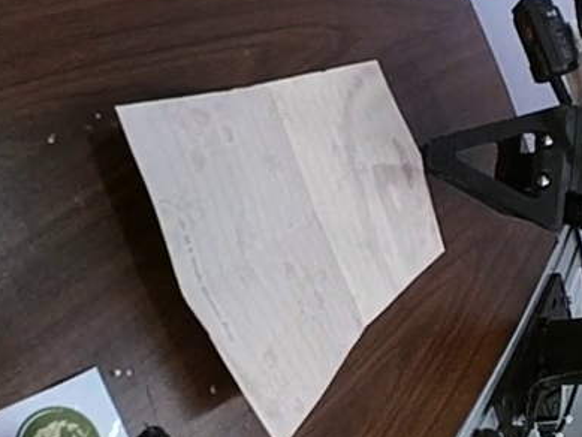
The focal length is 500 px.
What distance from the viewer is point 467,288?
354 mm

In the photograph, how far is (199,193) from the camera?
189 millimetres

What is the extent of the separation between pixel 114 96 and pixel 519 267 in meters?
0.379

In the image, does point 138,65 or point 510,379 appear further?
point 510,379

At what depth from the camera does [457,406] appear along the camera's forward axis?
32.4 cm

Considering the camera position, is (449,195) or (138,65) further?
(449,195)

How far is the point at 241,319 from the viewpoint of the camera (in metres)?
0.190

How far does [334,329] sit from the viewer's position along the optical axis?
0.237m

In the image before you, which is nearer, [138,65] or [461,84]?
[138,65]

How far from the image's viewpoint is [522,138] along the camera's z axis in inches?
10.21

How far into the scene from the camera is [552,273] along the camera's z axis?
48.1cm

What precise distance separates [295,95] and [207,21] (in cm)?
6.2

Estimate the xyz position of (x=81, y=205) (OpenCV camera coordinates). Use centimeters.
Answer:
(-7.8, -0.4, 17.7)

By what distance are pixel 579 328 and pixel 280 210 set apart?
0.318m

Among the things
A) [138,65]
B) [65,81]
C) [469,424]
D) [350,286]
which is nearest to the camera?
[65,81]

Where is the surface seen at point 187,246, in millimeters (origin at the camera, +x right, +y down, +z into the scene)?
(-37, 10, 178)

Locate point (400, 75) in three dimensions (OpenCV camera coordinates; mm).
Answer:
(77, -100, 340)

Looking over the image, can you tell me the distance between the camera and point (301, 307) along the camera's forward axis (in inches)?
8.74

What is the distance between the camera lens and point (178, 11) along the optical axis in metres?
0.220

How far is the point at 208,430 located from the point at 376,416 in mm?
110

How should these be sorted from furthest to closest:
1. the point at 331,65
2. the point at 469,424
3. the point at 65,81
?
the point at 469,424 → the point at 331,65 → the point at 65,81

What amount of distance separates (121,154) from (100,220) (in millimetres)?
28

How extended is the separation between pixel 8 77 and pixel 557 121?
0.251 meters
